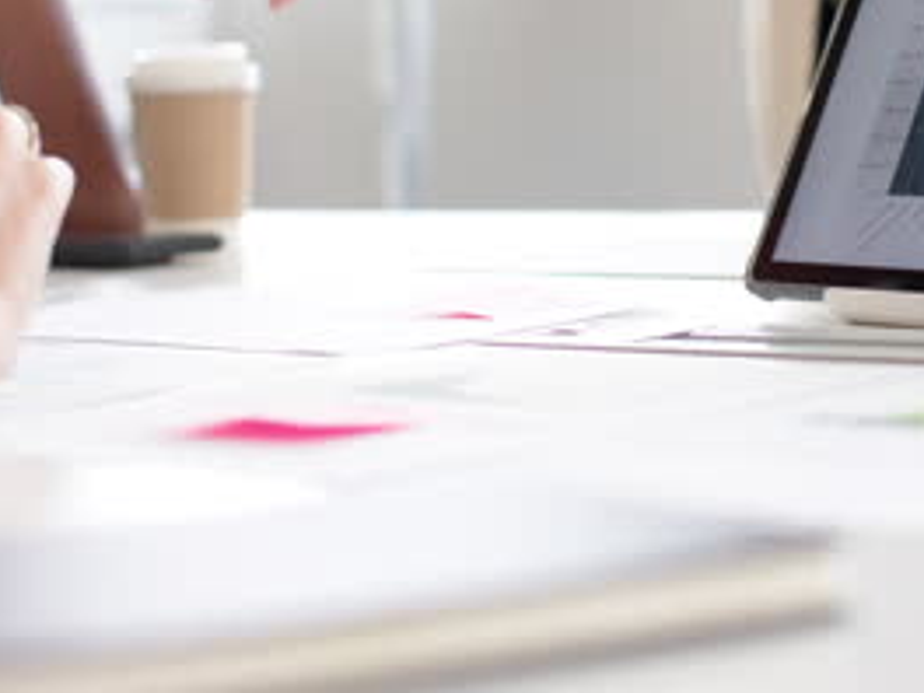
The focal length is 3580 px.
What's the overall length of the paper coffee cup lid?
8 centimetres
I'm about to grab the coffee cup. How wide is it?
7 centimetres
Could you estimate how far the paper coffee cup lid is from the camera?
229 centimetres
How long is the coffee cup from one end to the other?
12 centimetres
